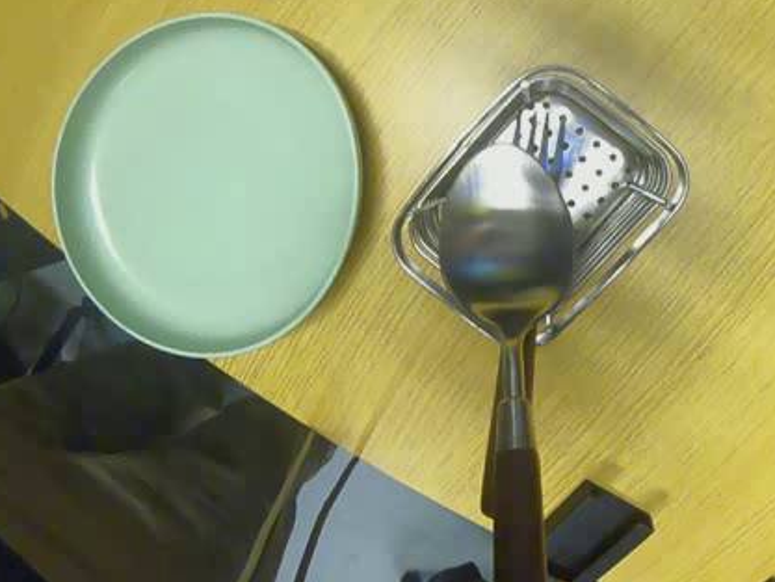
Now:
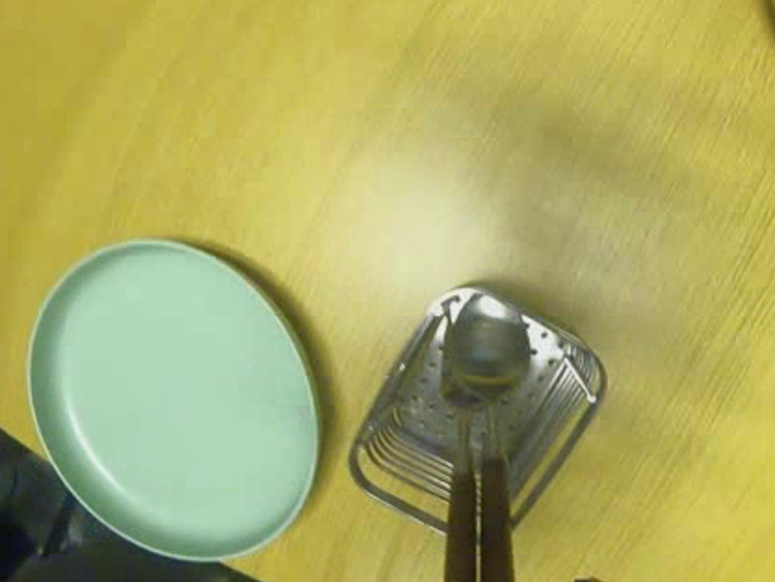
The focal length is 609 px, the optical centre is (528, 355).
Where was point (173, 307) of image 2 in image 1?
[228, 84]
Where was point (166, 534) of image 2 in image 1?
[162, 324]
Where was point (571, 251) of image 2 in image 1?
[653, 84]
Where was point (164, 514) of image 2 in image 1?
[165, 301]
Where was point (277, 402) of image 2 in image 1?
[313, 192]
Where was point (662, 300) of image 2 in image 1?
[734, 153]
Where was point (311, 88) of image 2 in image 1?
out of view
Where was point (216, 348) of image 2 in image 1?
[260, 135]
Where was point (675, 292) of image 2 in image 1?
[749, 149]
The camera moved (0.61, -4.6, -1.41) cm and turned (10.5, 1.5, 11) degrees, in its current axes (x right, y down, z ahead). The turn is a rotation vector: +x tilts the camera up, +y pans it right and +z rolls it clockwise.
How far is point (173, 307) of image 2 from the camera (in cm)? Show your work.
Same point in image 1: (228, 84)
Lens distortion: too large to triangulate
Depth ~ 30.0 cm
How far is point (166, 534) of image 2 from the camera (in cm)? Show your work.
Same point in image 1: (162, 324)
Lens distortion: too large to triangulate
Depth ~ 30.9 cm
